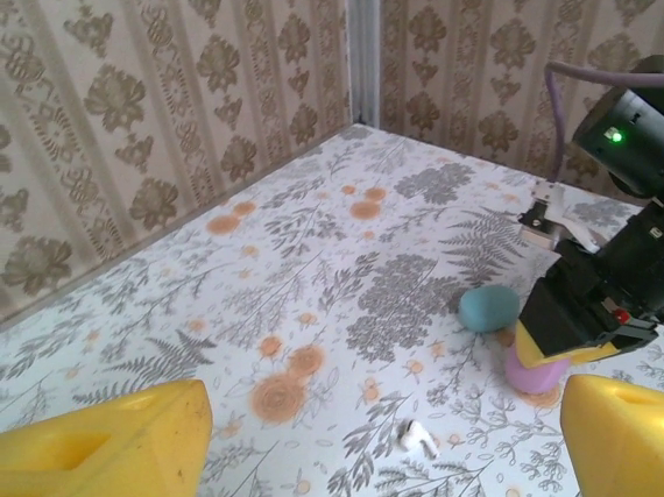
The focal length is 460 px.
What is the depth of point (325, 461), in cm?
33.8
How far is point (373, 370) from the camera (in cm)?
40.2
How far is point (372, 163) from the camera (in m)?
0.697
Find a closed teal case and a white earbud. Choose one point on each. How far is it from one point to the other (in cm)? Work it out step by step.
Closed teal case: pixel (487, 306), depth ≈ 42.7 cm
White earbud: pixel (416, 439), depth ≈ 34.5 cm
Offset across the image ≈ 11.5 cm
Depth offset = 42.7 - 34.5 = 8.2 cm
Distance = sqrt(offset across the image^2 + depth offset^2) = sqrt(11.5^2 + 8.2^2) = 14.1 cm
